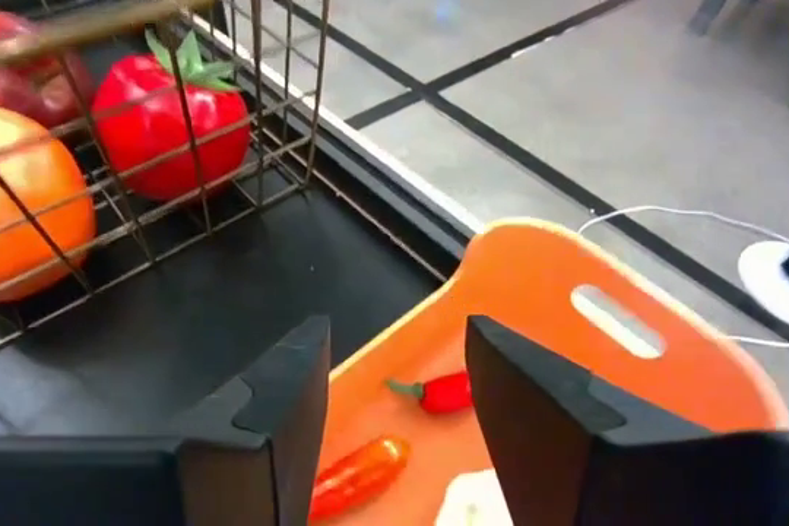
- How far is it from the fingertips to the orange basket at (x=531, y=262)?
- Roughly 3.2 in
